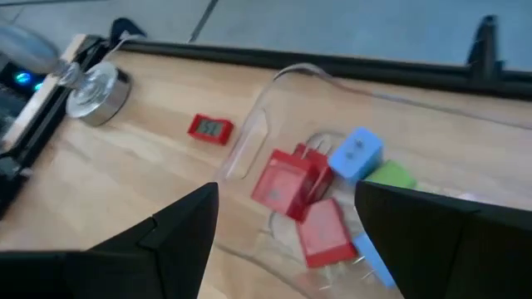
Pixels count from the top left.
The left/right displacement of the blue block located at column 355, row 159 relative to the tool tip is 0.068 m right.
Along where the gripper points, the separation between its tips and the blue block located at column 355, row 159 is 0.123 m.
